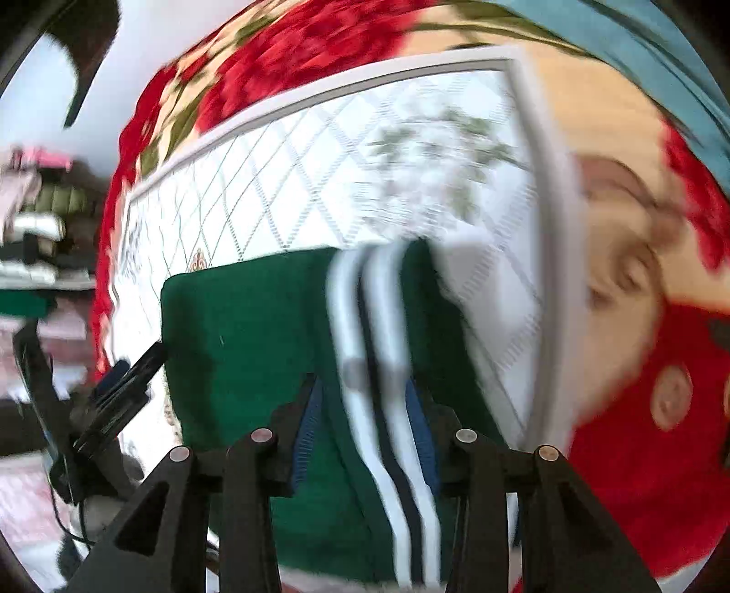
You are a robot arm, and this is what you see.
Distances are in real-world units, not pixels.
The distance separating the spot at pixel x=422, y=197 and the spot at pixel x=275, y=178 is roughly 13 cm.
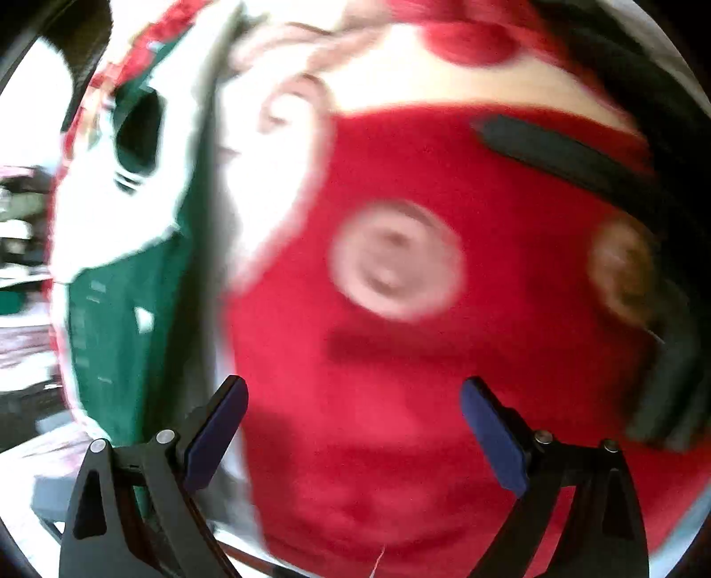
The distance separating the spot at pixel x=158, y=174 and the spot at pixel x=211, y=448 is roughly 28 cm.
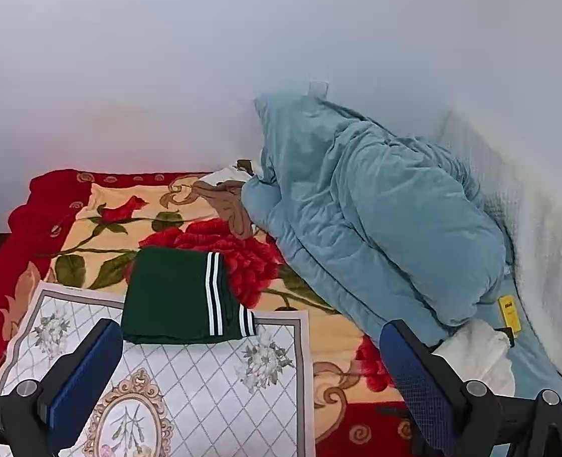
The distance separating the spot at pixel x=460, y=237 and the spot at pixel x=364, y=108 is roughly 76 cm.
